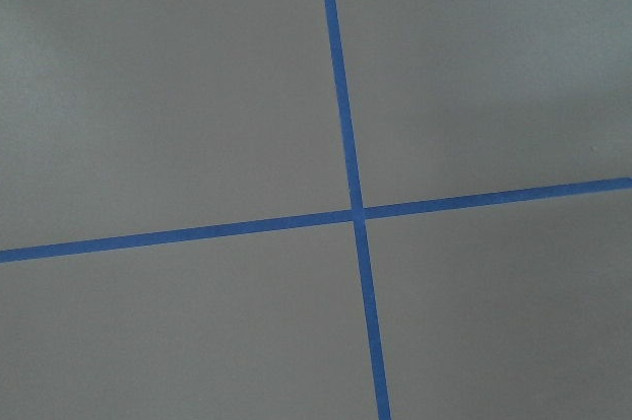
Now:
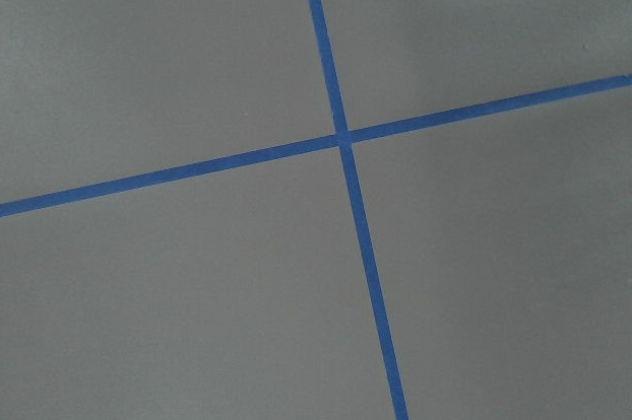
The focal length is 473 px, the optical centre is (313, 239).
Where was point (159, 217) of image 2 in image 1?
[174, 273]
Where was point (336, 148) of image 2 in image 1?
[350, 223]
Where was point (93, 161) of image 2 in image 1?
[120, 215]
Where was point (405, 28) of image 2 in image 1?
[424, 118]
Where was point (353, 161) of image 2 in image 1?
[365, 236]
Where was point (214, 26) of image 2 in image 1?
[247, 102]
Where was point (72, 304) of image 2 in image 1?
[80, 351]
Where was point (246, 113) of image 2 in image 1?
[268, 182]
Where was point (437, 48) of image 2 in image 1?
[452, 138]
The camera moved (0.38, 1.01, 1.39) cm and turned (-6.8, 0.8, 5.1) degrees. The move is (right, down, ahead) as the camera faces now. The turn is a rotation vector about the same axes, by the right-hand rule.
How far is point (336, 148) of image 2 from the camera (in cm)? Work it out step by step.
Match in image 1: (350, 223)
Lens distortion: small
Without the rotation = (350, 223) rotated by (6.8, -0.8, -5.1) degrees = (340, 163)
Parallax in y = 163 − 148 = 15 px
Pixels from centre = 163 − 239 = -76 px
Depth = (focal length × move down − pixels from centre × move ahead) ÷ parallax = (473 × 1.01 − (-76) × 1.39) ÷ 15 = (477.73 − (-105.64)) ÷ 15 = 583.37 ÷ 15 = 38.9 cm
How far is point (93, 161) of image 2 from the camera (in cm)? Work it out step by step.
Match in image 1: (120, 215)
Lens distortion: small
Without the rotation = (120, 215) rotated by (6.8, -0.8, -5.1) degrees = (106, 176)
Parallax in y = 176 − 161 = 15 px
Pixels from centre = 176 − 239 = -63 px
Depth = (focal length × move down − pixels from centre × move ahead) ÷ parallax = (473 × 1.01 − (-63) × 1.39) ÷ 15 = (477.73 − (-87.57)) ÷ 15 = 565.3 ÷ 15 = 37.7 cm
